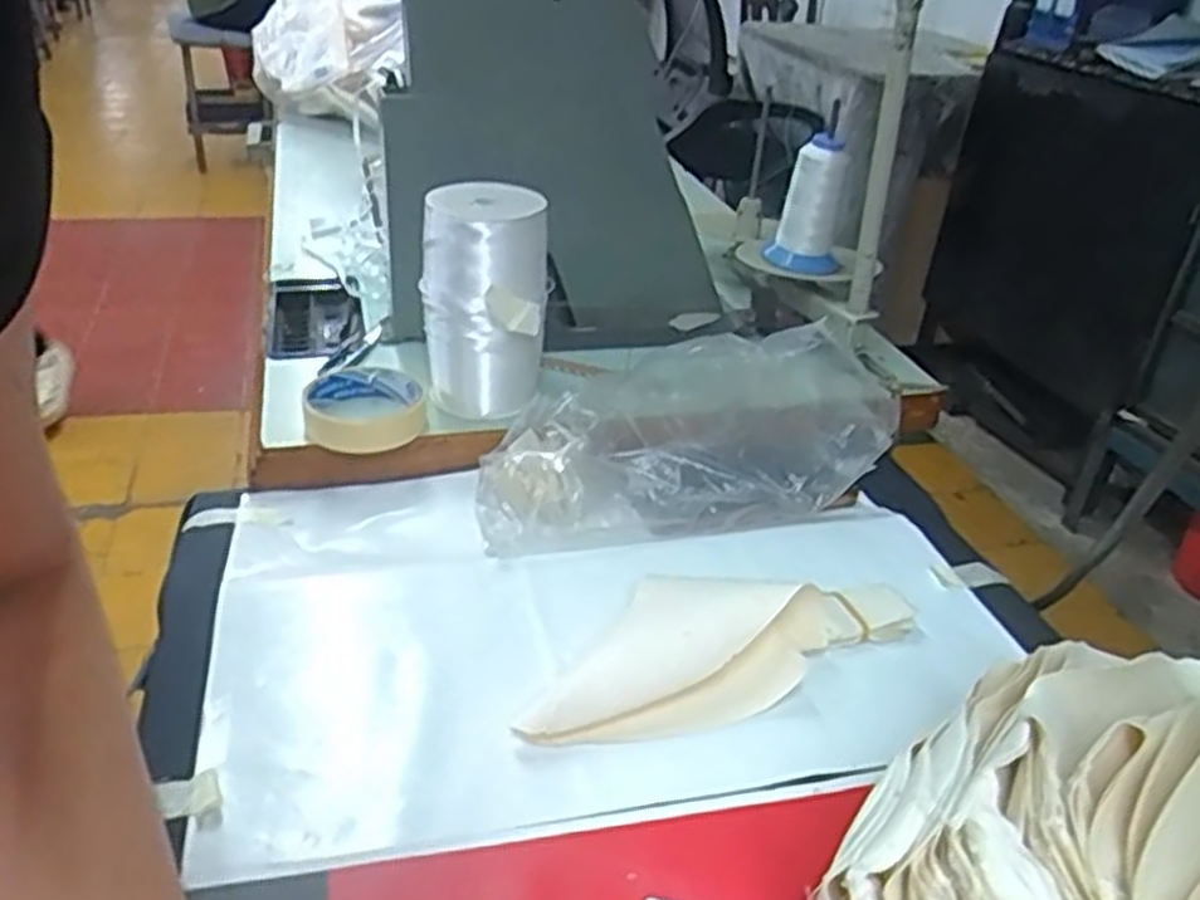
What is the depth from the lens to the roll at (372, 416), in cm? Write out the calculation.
Edges: (302, 411), (426, 411)
True size across the line of sight: about 9.0 cm
Size in pixels = 426 - 302 = 124 px
Focal length: about 970 px
Distance = focal length * true size / size in pixels = 970 * 9.0 / 124 = 70.4 cm
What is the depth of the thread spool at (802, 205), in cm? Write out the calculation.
Edges: (841, 142), (793, 274)
True size across the line of sight: about 12.4 cm
Size in pixels = sqrt((841 - 793)^2 + (274 - 142)^2) = 140 px
Distance = focal length * true size / size in pixels = 970 * 12.4 / 140 = 85.9 cm
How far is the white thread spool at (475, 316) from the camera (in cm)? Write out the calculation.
Edges: (482, 181), (482, 421)
True size across the line of sight: about 17.6 cm
Size in pixels = 421 - 181 = 240 px
Distance = focal length * true size / size in pixels = 970 * 17.6 / 240 = 71.1 cm
